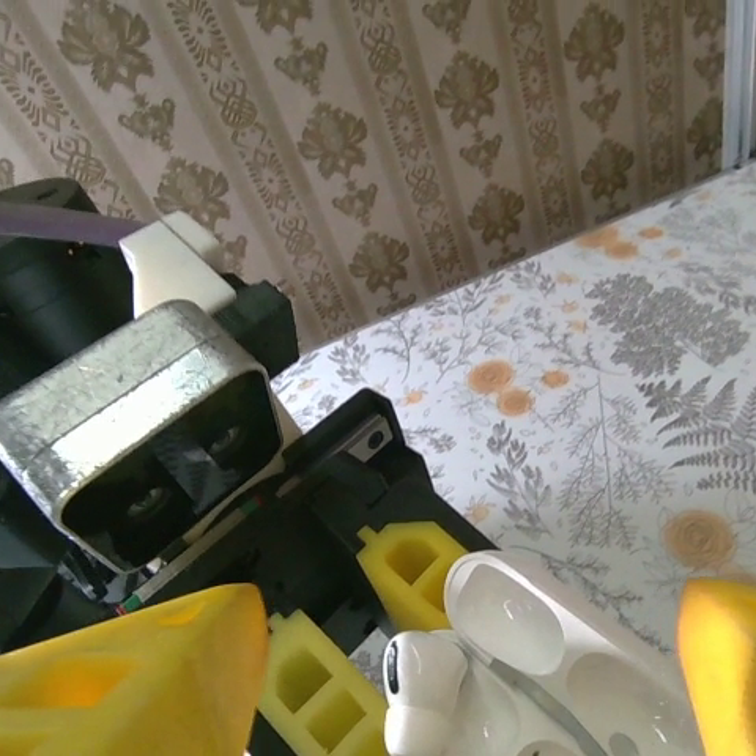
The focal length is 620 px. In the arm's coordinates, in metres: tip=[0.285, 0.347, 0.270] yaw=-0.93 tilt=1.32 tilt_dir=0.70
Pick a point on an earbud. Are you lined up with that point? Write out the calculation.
Earbud: at (422, 684)
Spot straight below the gripper: (517, 713)
Error right in the picture ≈ -0.016 m
Error up in the picture ≈ 0.003 m
Picture right, in the arm's axes = (cos(yaw), sin(yaw)) = (cos(-0.93), sin(-0.93)) = (0.598, -0.802)
Picture up, in the arm's axes = (-sin(yaw), cos(yaw)) = (0.802, 0.598)
Move = error right × picture right + error up × picture up = -0.016 × (0.598, -0.802) + 0.003 × (0.802, 0.598) = (-0.007, 0.015) m
Target = tip + move = (0.285, 0.347) + (-0.007, 0.015) = (0.278, 0.362) m
Distance to move = √((-0.007)² + 0.015²) = 0.017 m
Lined up (within 0.02 m)? 0.017 < 0.02, so yes
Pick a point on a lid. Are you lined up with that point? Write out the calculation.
Lid: at (533, 615)
Spot straight below the gripper: (517, 713)
Error right in the picture ≈ 0.007 m
Error up in the picture ≈ 0.014 m
Picture right, in the arm's axes = (cos(yaw), sin(yaw)) = (cos(-0.93), sin(-0.93)) = (0.598, -0.802)
Picture up, in the arm's axes = (-sin(yaw), cos(yaw)) = (0.802, 0.598)
Move = error right × picture right + error up × picture up = 0.007 × (0.598, -0.802) + 0.014 × (0.802, 0.598) = (0.015, 0.003) m
Target = tip + move = (0.285, 0.347) + (0.015, 0.003) = (0.300, 0.350) m
Distance to move = √(0.015² + 0.003²) = 0.015 m
Lined up (within 0.02 m)? 0.015 < 0.02, so yes
